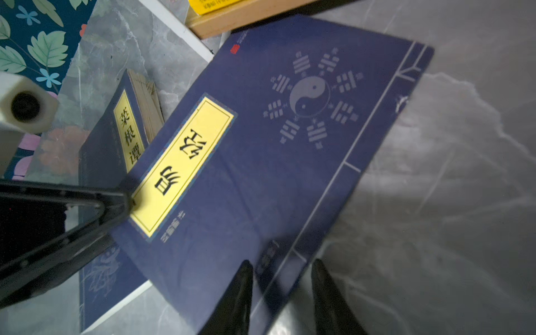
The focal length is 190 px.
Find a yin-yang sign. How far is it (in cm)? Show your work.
Pixel: (318, 103)
Edge pixels: (294, 112), (325, 81)
Apparent size = √((325 − 294)² + (112 − 81)²) = 44 px
Actual size ≈ 2.5 cm
Depth = focal length × actual size / apparent size = 190 × 2.5 / 44 = 10.8 cm
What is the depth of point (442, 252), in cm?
8.0
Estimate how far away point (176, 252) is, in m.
0.11
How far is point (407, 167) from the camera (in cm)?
9.2
